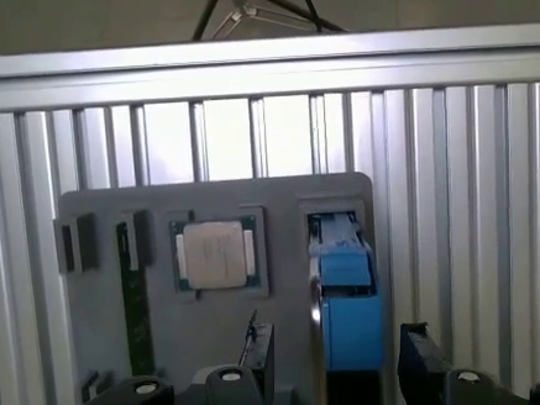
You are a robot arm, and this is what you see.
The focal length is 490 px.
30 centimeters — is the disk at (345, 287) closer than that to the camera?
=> yep
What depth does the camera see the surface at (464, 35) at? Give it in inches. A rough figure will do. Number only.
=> 12
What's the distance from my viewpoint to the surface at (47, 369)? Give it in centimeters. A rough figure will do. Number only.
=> 34
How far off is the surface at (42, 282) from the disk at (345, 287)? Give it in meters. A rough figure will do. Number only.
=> 0.24
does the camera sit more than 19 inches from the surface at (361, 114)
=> nope
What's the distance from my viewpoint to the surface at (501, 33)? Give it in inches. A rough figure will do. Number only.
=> 12
